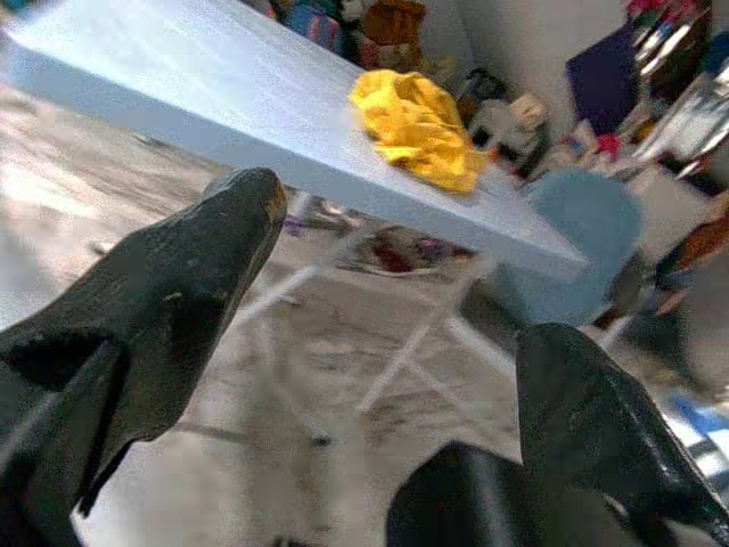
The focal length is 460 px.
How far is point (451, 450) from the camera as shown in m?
0.05

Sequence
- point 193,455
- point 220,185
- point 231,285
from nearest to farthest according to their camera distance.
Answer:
point 231,285, point 220,185, point 193,455

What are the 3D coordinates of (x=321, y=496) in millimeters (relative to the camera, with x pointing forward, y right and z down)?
(932, -80, 458)

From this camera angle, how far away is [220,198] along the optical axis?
7.9 centimetres

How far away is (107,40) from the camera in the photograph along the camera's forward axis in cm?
46.8

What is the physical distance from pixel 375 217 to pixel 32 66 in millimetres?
340

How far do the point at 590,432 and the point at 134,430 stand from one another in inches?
2.72

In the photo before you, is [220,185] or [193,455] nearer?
[220,185]

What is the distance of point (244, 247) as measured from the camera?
69 mm

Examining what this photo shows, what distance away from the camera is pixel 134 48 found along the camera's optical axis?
49.2 centimetres

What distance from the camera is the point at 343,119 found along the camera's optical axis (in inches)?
27.08

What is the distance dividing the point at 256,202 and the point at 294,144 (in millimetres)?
432

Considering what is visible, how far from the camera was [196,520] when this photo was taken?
2.643 feet

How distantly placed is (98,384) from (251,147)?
1.394 feet

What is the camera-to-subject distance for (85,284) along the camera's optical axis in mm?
61

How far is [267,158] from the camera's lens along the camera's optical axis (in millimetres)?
462

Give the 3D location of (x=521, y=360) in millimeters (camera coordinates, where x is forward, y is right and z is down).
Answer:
(102, 35, 20)

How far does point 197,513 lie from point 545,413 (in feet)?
2.92

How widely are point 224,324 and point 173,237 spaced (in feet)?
0.05

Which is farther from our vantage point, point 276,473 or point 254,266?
point 276,473

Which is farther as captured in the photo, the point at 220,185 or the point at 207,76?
the point at 207,76

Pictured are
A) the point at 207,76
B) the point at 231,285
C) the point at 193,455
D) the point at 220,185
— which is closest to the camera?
the point at 231,285

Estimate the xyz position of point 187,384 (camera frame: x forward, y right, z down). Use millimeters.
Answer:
(70, -26, 18)
